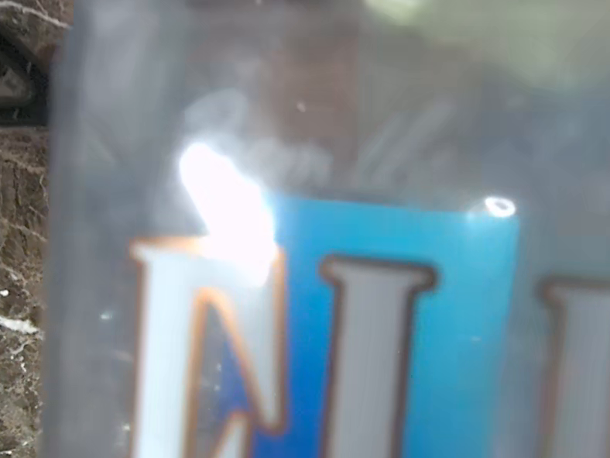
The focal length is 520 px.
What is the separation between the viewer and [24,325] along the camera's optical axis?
0.300m

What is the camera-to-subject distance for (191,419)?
2.26 inches

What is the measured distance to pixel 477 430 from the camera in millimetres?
51

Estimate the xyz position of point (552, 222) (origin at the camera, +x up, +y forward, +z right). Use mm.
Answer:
(0, 75, 35)

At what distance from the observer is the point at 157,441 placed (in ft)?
0.197

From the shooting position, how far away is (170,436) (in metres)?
0.059

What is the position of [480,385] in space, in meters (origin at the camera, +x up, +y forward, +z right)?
(-0.015, 0.052, 0.018)

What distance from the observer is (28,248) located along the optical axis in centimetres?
33.1

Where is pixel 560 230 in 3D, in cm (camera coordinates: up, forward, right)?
(-0.1, 7.6, 3.7)

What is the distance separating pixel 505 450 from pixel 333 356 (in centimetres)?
2.1

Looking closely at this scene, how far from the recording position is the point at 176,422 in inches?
2.32

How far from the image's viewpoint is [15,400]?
27.3cm

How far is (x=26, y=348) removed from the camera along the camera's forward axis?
0.291m
